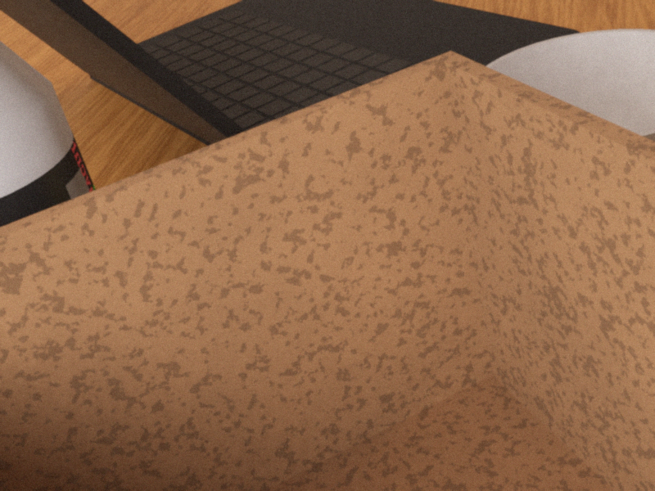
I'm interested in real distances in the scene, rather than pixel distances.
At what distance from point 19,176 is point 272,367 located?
0.316ft

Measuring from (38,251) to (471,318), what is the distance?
0.141 meters

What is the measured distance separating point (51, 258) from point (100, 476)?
0.073 meters

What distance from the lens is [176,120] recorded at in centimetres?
52.3

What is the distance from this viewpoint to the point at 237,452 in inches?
10.72

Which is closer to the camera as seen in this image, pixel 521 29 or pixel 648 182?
pixel 648 182

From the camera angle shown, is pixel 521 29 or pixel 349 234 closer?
pixel 349 234

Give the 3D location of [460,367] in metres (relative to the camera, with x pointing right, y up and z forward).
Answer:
(0.045, -0.041, 0.298)

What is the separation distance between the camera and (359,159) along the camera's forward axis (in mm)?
246

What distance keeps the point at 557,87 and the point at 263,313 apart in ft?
0.910

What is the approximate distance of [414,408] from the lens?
29.7cm

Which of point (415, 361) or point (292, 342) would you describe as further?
point (415, 361)

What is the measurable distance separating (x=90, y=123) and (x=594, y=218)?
458mm

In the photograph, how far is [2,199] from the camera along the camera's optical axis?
0.871ft

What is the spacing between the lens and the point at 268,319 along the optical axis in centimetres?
25.6

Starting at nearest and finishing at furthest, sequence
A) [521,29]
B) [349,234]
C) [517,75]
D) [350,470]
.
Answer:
[349,234] < [350,470] < [517,75] < [521,29]

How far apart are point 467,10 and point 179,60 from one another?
20.6 centimetres

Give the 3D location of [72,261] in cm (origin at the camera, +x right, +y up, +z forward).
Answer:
(-6.5, -0.4, 22.3)

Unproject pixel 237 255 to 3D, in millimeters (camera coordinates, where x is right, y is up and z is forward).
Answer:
(-25, -3, 243)

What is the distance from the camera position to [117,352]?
0.786ft

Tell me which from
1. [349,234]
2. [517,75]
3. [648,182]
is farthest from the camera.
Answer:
[517,75]

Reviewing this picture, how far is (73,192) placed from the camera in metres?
0.285

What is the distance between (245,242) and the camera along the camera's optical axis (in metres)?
0.242
